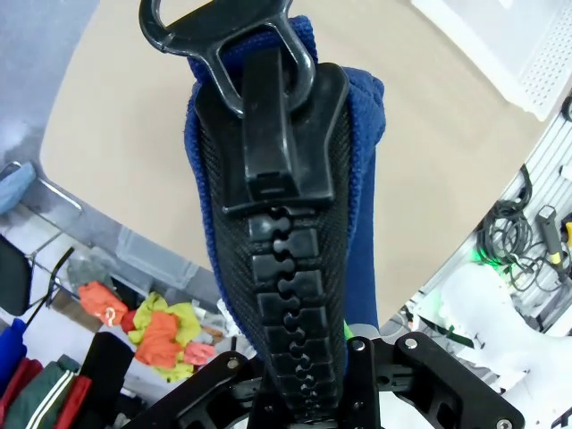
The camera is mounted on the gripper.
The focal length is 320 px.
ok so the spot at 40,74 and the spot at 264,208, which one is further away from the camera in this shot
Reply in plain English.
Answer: The spot at 40,74, by depth.
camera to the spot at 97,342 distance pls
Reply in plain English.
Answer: It's 124.6 centimetres away.
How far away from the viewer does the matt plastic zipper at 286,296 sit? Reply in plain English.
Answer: 6.3 centimetres or so.
